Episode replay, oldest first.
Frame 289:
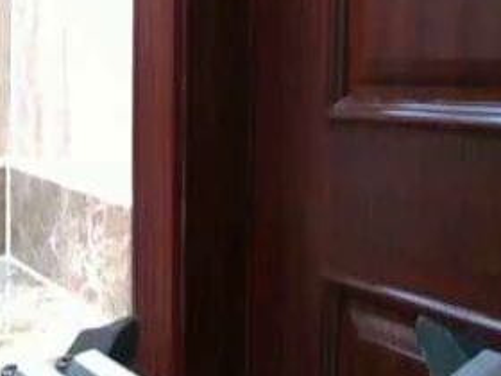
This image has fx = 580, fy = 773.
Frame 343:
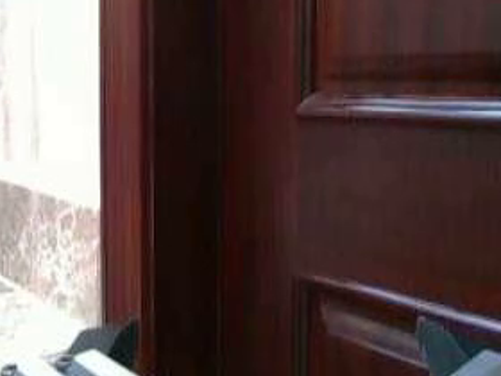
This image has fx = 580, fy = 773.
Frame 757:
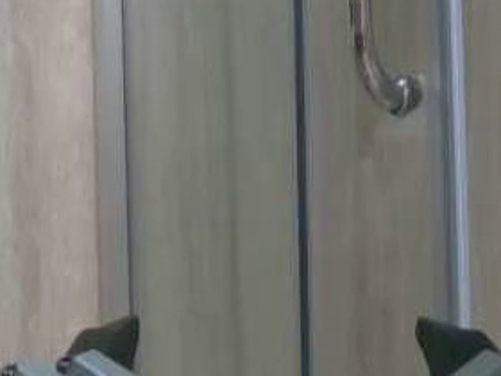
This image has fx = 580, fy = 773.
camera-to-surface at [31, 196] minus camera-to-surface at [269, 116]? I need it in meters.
0.255 meters.
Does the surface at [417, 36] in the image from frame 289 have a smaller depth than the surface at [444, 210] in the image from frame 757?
No.
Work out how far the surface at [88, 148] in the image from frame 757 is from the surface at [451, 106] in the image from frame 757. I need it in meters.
0.495 meters.
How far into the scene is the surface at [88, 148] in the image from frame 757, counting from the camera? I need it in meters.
0.720 meters.
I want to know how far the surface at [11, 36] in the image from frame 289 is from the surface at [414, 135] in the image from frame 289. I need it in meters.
0.690 meters.
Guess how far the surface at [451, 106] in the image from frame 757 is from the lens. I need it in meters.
0.341 meters.
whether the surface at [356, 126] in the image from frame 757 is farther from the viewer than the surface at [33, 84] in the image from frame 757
No.
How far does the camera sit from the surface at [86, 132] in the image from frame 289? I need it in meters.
0.784 meters.
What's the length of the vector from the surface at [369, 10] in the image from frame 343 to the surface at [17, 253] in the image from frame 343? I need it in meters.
0.564 meters.
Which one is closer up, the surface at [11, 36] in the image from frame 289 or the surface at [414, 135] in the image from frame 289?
The surface at [414, 135] in the image from frame 289.
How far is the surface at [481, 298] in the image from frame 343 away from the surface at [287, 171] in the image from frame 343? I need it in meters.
0.222 meters.
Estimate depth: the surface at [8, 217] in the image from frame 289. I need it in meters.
0.944 meters.
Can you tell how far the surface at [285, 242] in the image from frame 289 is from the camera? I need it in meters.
0.668 meters.
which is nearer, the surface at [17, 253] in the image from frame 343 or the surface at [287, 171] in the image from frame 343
The surface at [287, 171] in the image from frame 343.
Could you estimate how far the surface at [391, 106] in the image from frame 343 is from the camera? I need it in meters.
0.534 meters.
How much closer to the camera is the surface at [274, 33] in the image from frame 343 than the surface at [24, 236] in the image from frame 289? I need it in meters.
0.273 meters.
